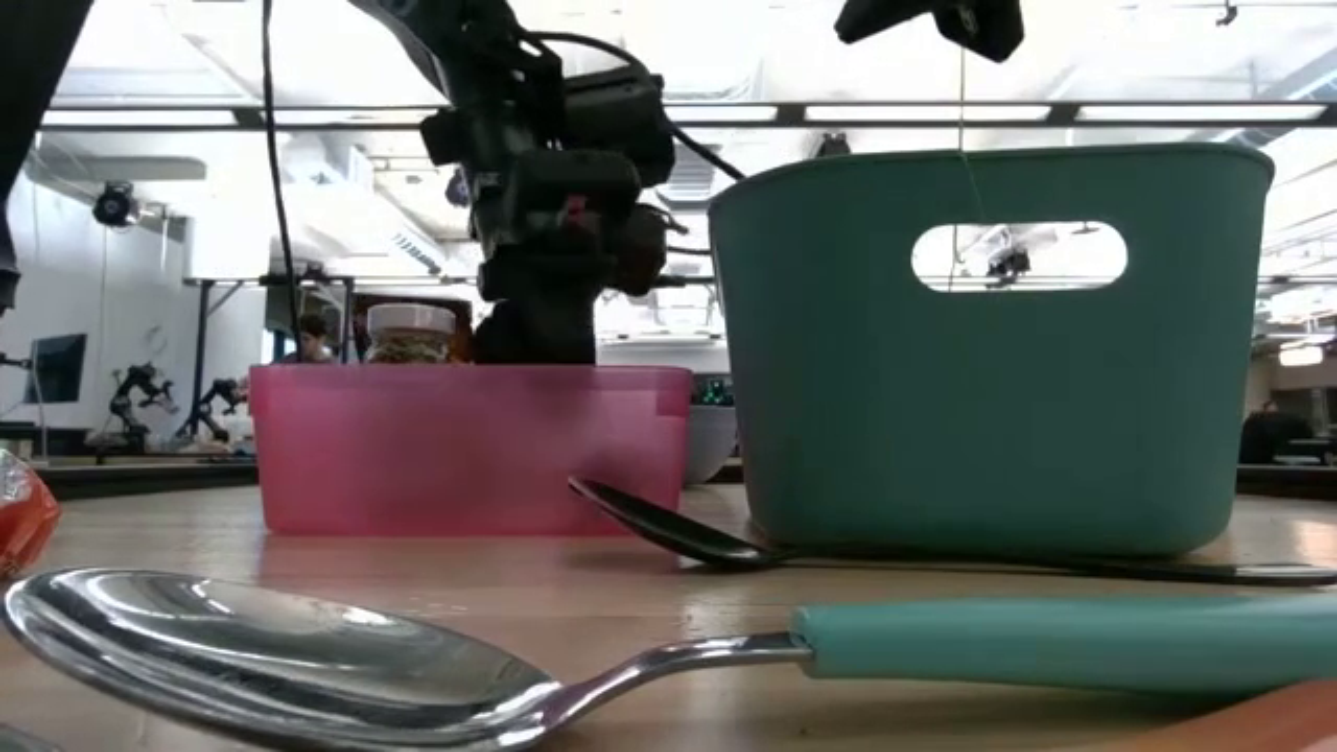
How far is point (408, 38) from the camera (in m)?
0.420
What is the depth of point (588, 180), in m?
0.318
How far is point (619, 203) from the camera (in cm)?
34.5
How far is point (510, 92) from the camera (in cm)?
44.5
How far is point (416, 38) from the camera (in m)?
0.408
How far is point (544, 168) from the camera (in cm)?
31.2
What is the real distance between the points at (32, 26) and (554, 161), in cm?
33.6
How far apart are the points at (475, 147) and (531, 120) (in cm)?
4.0
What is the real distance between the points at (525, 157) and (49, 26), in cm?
33.0
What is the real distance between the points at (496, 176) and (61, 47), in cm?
28.3
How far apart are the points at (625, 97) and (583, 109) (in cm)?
2.7
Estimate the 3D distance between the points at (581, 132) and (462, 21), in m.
0.092
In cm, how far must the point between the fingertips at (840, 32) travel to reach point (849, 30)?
0.7
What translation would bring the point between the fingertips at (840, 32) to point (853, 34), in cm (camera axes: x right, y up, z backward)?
0.7, -0.3, 0.3
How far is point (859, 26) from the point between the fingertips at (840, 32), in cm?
1.1
